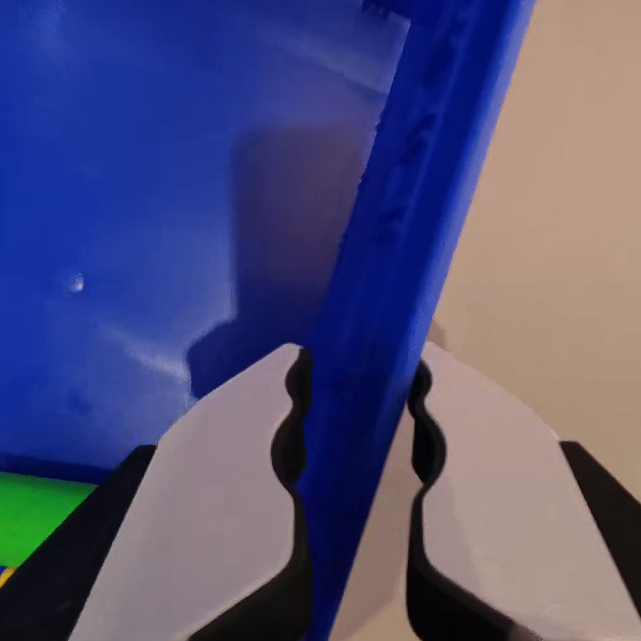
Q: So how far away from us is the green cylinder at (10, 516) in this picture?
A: I'd say 6.9 inches.
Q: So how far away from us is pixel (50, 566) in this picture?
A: I'd say 2.9 inches.
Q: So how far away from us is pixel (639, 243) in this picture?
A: I'd say 8.8 inches.
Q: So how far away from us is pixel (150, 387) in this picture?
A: I'd say 8.1 inches.
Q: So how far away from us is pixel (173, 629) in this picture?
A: I'd say 2.5 inches.
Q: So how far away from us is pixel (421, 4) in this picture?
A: I'd say 7.7 inches.
